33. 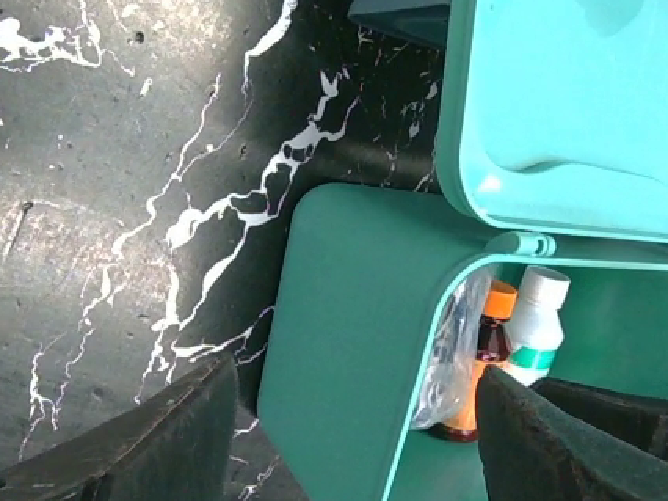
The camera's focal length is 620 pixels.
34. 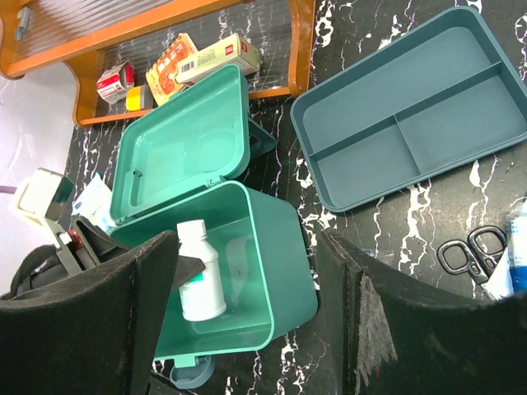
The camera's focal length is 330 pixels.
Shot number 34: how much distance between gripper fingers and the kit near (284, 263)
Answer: approx. 18.6 centimetres
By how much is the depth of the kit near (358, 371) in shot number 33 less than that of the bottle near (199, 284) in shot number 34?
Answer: 7.1 centimetres
